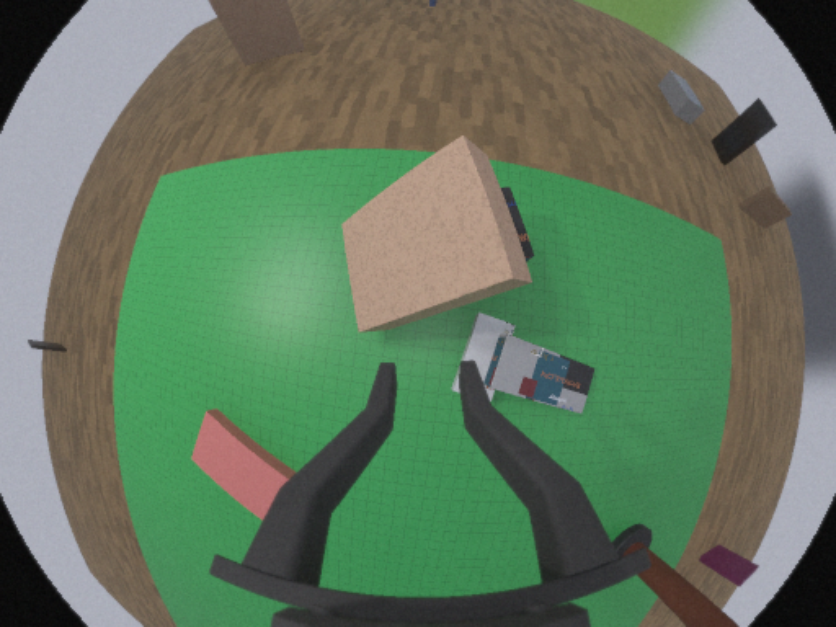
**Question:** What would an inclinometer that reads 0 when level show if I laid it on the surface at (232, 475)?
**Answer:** about 0°

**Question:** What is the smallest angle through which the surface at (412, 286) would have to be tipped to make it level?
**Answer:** about 41°

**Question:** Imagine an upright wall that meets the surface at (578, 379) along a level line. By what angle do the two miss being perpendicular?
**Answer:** about 11°

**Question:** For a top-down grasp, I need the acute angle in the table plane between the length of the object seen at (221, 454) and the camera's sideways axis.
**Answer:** about 29°

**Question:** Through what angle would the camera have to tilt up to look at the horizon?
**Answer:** about 82°

